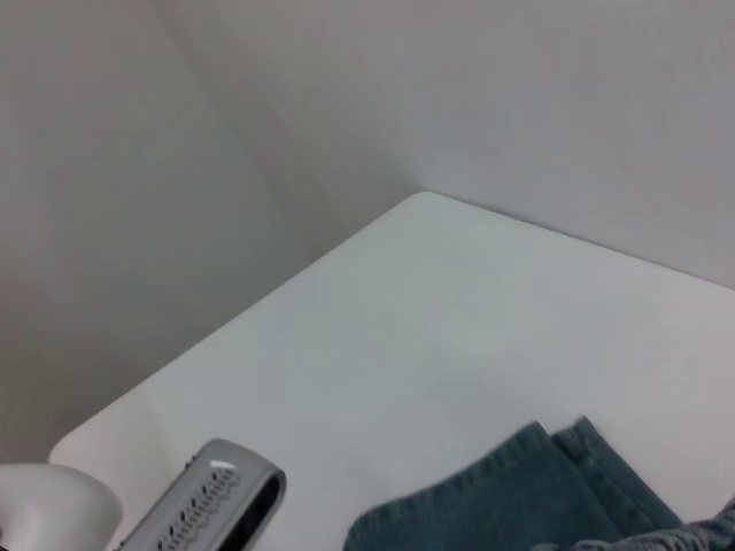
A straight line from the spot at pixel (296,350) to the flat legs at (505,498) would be 339 millimeters long.
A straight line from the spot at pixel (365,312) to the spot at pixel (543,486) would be 330 millimeters long.
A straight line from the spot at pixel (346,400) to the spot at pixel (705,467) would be 318 millimeters long.
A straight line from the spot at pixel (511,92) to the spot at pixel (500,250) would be 194 millimeters long.
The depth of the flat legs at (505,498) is 482 millimeters.
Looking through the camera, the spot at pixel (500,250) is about 744 millimeters away.
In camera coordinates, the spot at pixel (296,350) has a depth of 762 millimeters.
